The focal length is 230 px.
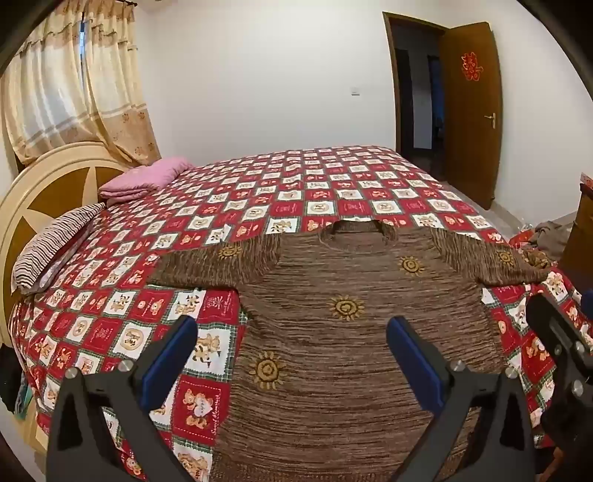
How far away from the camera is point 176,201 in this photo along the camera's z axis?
2.971 feet

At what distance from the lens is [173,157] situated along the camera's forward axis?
4.574ft

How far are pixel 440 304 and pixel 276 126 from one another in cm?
218.5

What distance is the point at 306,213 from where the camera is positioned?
2.010 ft

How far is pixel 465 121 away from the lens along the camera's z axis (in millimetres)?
1627

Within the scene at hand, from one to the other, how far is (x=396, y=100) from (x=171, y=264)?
2.53 meters

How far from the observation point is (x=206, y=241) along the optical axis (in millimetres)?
592

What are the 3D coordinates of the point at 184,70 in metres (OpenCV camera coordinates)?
(-1.067, -1.827, 1.542)

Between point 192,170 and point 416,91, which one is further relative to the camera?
point 416,91

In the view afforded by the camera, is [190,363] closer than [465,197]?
Yes

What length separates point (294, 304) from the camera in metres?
0.36

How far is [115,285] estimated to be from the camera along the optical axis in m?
0.45

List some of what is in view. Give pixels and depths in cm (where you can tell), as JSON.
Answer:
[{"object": "small brown knitted sweater", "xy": [334, 334], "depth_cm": 30.3}, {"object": "striped pillow", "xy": [52, 241]}, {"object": "headboard", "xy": [41, 193]}, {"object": "pink folded blanket", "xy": [145, 178], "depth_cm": 113.1}]

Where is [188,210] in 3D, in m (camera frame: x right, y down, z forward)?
(-0.374, -0.155, 0.767)

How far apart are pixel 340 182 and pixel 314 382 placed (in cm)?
71.1

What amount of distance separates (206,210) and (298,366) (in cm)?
64.6

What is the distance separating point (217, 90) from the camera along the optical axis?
5.694 feet
